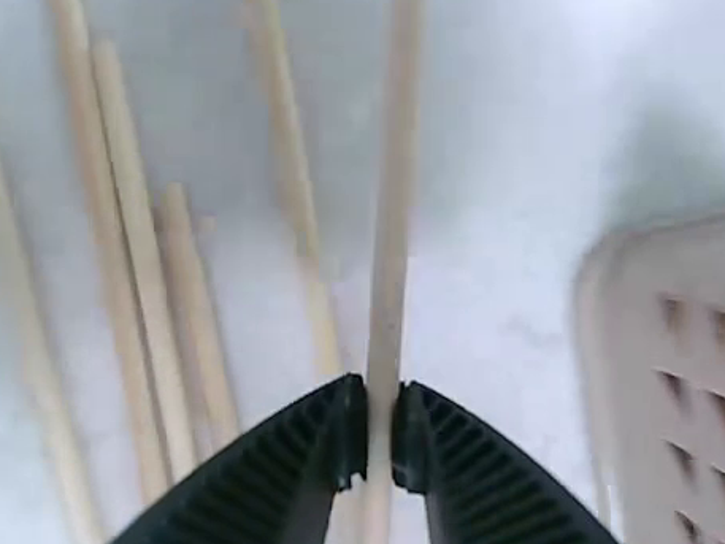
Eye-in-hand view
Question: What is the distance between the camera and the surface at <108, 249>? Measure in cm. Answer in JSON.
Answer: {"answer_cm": 14.9}

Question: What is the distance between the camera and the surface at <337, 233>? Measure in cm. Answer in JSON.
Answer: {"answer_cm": 15.5}

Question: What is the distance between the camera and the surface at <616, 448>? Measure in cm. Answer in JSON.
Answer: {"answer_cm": 17.3}

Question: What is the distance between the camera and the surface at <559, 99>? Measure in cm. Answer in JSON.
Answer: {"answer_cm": 15.8}

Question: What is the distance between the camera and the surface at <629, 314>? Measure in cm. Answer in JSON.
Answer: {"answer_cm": 15.9}

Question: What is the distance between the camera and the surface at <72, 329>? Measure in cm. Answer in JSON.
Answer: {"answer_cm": 15.0}

